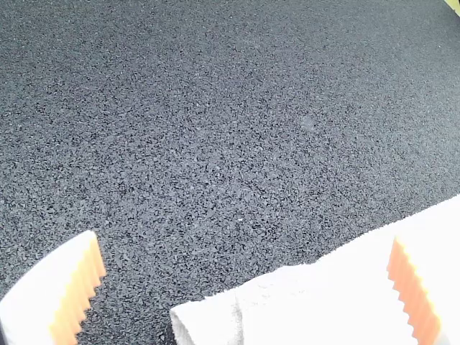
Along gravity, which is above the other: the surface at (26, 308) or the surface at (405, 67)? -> The surface at (26, 308)
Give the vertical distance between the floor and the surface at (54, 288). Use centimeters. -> 10 centimeters
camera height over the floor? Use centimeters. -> 20 centimeters
